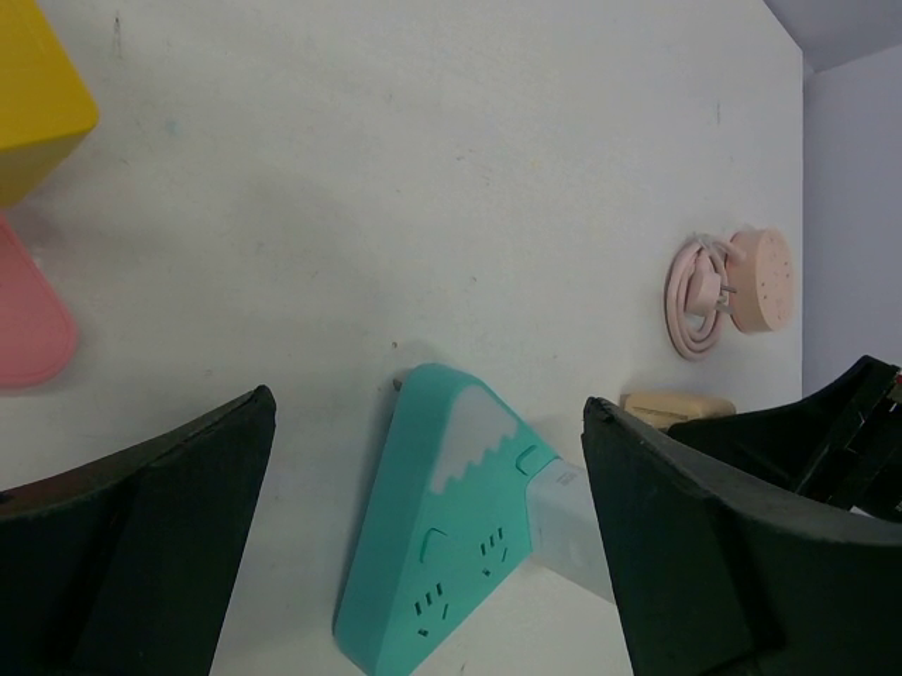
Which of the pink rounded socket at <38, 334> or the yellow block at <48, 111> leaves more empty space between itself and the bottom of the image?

the yellow block

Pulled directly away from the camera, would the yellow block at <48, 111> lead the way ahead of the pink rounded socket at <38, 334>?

no

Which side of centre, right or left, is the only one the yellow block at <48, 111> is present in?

left

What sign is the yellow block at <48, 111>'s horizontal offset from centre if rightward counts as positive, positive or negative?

negative

